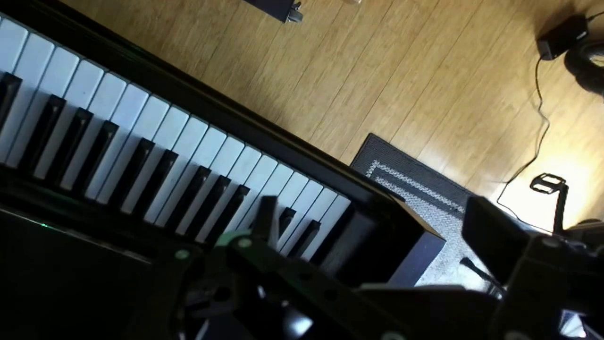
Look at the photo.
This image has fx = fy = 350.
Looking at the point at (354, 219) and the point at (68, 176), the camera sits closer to the point at (68, 176).
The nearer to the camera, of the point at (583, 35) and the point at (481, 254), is the point at (481, 254).
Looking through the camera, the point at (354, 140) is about 124 centimeters away.
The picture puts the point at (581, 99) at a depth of 135 centimeters.
